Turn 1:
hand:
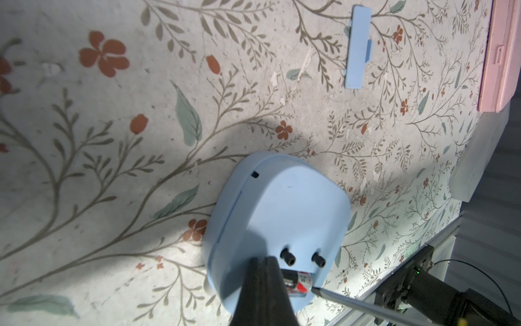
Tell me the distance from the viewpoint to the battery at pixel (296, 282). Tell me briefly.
Its depth is about 11.1 centimetres.
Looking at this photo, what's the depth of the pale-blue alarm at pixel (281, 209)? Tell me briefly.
Approximately 9.4 centimetres.
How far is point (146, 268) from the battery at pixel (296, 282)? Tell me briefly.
~8.8 centimetres
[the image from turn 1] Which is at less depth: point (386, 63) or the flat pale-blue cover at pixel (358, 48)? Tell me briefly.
It looks like the flat pale-blue cover at pixel (358, 48) is nearer.
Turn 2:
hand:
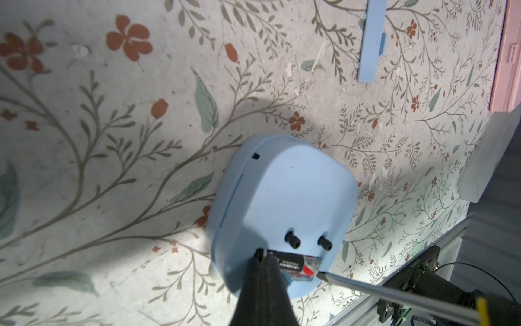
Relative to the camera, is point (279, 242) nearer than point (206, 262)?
Yes.
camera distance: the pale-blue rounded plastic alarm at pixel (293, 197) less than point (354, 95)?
Yes.
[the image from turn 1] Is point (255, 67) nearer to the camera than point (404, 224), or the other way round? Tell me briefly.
Should be point (255, 67).
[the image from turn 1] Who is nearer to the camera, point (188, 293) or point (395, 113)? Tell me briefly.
Point (188, 293).
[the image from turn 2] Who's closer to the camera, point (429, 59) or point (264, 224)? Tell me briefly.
It's point (264, 224).
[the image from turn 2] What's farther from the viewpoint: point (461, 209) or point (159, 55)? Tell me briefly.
point (461, 209)
